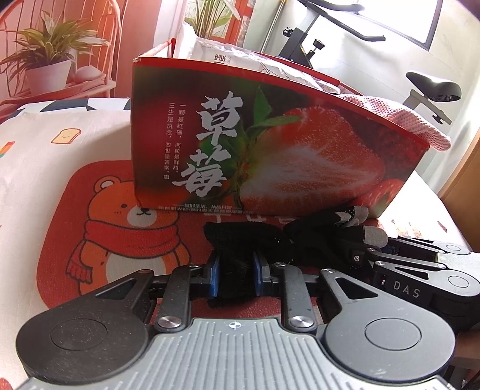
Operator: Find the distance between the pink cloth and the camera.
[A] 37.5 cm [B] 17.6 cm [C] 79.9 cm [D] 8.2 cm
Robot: B
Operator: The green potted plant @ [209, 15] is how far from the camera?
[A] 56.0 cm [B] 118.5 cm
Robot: A
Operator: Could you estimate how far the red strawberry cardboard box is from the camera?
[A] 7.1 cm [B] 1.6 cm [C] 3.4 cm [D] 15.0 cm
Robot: D
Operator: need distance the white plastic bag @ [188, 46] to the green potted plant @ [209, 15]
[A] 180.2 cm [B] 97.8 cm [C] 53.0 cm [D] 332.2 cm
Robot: C
